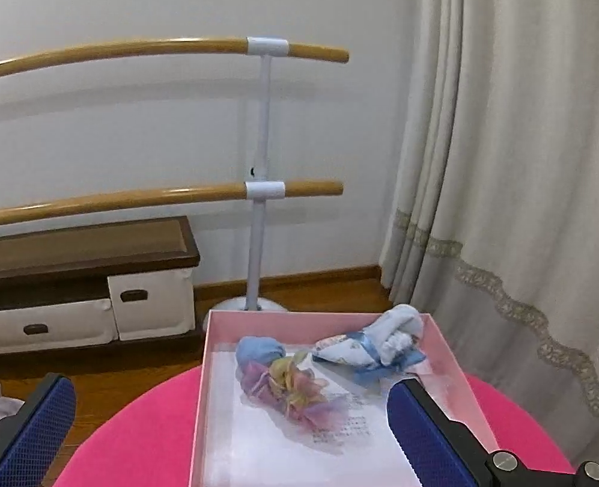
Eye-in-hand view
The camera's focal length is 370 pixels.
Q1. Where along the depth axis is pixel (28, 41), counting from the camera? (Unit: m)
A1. 0.86 meters

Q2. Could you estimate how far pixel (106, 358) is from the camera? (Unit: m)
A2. 1.20 meters

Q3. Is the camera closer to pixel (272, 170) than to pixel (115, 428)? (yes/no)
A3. No

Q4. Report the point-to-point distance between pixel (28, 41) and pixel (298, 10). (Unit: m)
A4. 0.96 meters

